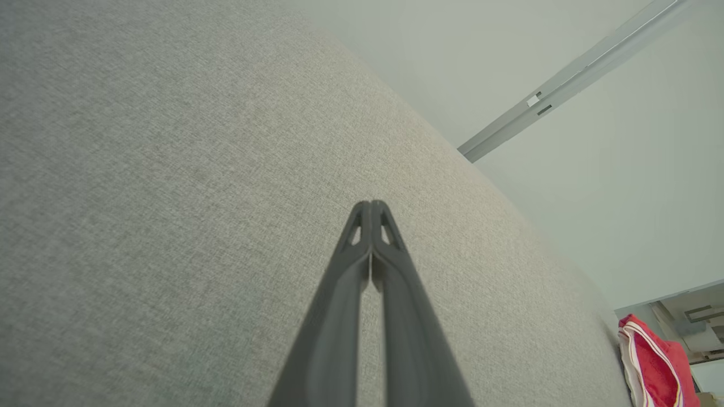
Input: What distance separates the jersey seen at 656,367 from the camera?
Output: About 40cm.
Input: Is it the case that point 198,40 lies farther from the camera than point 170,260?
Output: Yes.
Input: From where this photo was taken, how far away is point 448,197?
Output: About 32cm.
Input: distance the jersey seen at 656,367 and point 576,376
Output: About 25cm.
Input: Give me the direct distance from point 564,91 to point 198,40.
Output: About 75cm.
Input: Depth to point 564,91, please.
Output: About 64cm.
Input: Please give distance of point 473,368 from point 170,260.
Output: About 22cm.
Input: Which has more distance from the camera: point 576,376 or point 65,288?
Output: Point 576,376.
